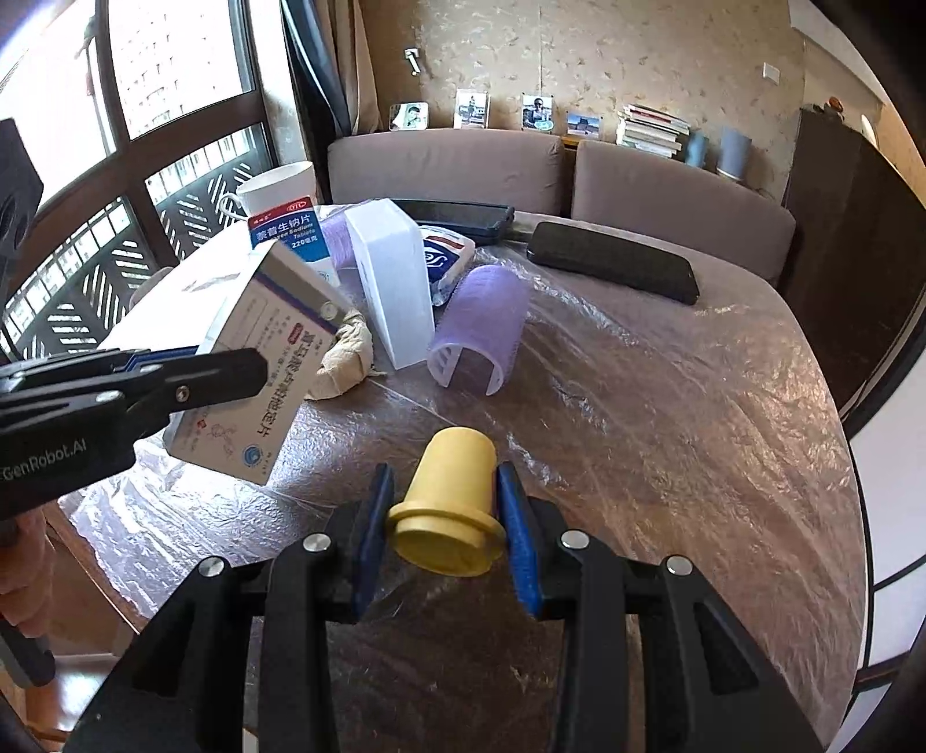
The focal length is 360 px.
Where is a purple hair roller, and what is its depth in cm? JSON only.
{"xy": [487, 309], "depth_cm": 16.9}
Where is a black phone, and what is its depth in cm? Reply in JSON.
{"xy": [561, 247], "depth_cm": 25.5}
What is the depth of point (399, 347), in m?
0.179
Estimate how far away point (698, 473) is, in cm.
13.9
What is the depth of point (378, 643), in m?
0.106
